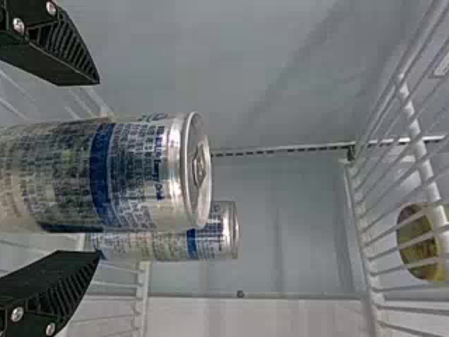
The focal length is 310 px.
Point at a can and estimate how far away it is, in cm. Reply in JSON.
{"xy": [97, 174], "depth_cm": 11.6}
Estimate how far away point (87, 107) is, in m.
0.305
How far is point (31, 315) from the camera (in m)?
0.112
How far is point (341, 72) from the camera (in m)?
0.275
